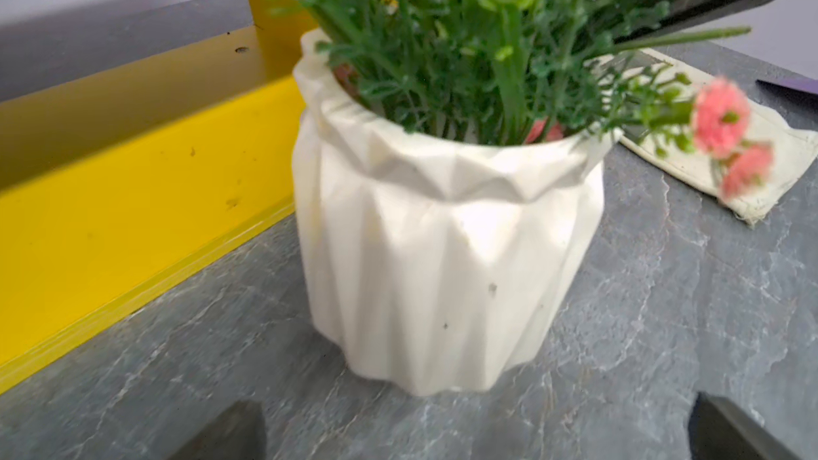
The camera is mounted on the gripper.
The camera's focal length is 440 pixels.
[request] Gripper needs to face the white pot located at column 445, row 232. What's the shift across and up/down (millimetres)?
[reply] left by 6mm, up by 31mm
